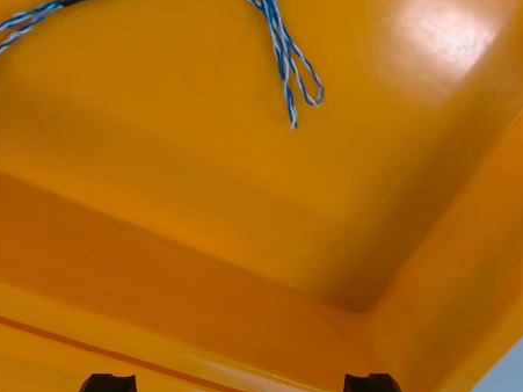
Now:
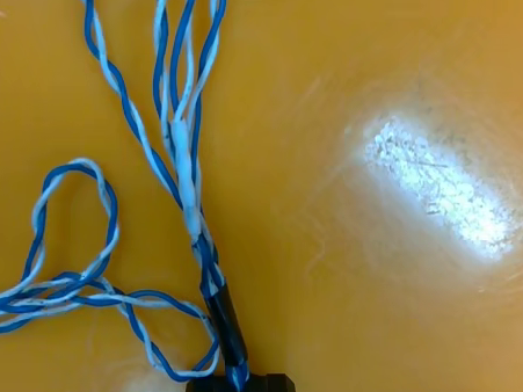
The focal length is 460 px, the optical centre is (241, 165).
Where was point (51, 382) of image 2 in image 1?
[202, 11]
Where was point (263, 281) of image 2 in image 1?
out of view
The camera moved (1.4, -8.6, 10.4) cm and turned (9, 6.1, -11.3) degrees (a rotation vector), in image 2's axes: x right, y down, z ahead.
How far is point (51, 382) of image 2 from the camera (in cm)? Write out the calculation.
Same point in image 1: (202, 11)
Lens distortion: small
Corrected for the turn = (202, 11) rotated by (-9, -6.1, 11.3) degrees = (178, 77)
Shift in y = 77 − 382 = -305 px
Pixels from centre = 77 − 165 = -88 px
Depth = (focal length × move down − pixels from centre × move ahead) ÷ shift = (460 × (-8.6) − (-88) × 10.4) ÷ (-305) = (-3956 − (-915.2)) ÷ (-305) = -3040.8 ÷ (-305) = 10.0 cm
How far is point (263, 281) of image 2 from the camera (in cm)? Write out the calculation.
Same point in image 1: out of view, so can't triangulate
Depth ≈ 9.8 cm
